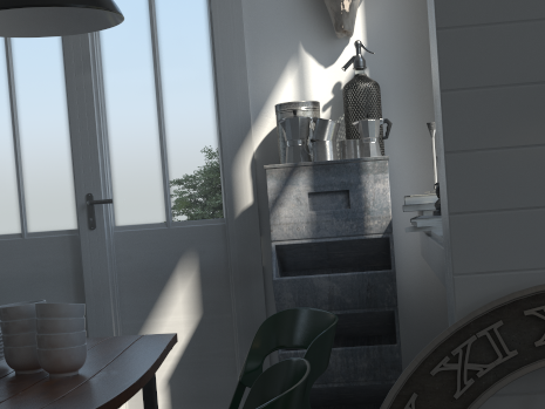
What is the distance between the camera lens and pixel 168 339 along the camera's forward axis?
3589 mm

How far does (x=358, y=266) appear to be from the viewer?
446cm

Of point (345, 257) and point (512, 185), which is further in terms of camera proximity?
point (345, 257)

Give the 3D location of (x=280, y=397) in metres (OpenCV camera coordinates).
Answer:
(0.02, 0.38, 2.05)

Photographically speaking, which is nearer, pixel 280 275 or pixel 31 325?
pixel 31 325

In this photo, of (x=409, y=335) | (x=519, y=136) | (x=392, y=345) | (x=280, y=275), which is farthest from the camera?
(x=409, y=335)

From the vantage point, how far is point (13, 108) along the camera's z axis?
5.08 m

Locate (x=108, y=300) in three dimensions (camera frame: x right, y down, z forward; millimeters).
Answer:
(-788, 463, 4983)

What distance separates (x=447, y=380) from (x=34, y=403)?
1005 mm

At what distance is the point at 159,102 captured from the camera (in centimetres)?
501

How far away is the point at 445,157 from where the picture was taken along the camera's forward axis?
251 cm

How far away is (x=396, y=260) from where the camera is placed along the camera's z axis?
4.86 meters

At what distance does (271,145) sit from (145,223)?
721 millimetres

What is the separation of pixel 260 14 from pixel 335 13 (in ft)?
1.24

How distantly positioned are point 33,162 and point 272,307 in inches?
53.8

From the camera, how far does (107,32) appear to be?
5048 mm

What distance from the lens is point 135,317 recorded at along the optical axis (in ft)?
16.5

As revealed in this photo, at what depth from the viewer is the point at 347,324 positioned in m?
4.34

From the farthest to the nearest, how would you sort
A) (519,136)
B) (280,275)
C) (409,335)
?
(409,335), (280,275), (519,136)

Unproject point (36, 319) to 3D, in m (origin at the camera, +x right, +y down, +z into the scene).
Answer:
(-0.67, 0.33, 2.95)

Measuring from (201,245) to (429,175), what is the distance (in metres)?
1.14

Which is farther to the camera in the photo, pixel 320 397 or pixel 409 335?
pixel 409 335

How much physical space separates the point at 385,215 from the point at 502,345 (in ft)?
5.97
